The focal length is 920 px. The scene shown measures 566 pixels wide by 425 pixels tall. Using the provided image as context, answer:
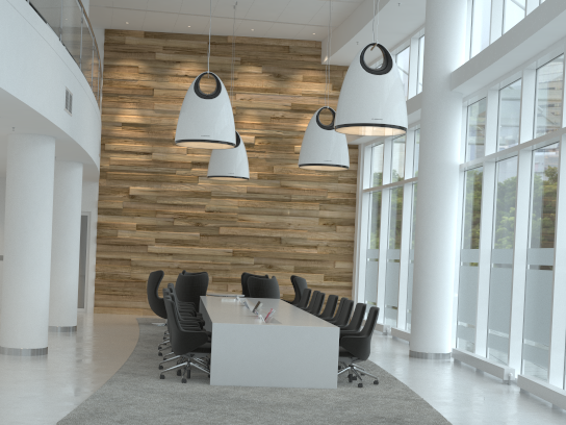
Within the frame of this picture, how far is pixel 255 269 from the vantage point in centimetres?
2203

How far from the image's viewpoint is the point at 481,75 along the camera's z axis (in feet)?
44.7

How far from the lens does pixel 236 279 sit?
21.9 metres

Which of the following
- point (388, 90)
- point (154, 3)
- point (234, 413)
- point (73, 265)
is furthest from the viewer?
point (154, 3)

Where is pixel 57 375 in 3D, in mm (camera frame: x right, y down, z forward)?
(-2713, 1960, 10953)

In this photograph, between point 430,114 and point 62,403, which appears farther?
point 430,114

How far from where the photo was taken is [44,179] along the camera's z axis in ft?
42.5

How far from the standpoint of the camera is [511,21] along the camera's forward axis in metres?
13.9

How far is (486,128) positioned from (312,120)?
3.08m

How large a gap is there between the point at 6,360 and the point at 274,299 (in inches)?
239

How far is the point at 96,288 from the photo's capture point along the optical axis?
2173cm

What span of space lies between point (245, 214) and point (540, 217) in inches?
426

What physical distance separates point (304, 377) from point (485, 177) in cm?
508

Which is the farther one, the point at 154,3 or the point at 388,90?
the point at 154,3

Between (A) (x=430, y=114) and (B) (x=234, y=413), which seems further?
(A) (x=430, y=114)

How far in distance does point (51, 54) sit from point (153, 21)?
993cm

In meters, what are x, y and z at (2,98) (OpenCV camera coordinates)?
(-2.99, -1.21, 9.88)

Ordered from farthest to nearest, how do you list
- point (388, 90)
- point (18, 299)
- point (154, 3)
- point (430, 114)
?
point (154, 3)
point (430, 114)
point (18, 299)
point (388, 90)

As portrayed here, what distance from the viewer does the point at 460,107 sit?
49.4 feet

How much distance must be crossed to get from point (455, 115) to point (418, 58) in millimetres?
4334

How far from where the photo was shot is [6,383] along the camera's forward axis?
10106 millimetres

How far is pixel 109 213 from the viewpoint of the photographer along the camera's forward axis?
71.6 ft

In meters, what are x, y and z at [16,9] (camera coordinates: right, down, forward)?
(-2.78, -2.10, 9.71)
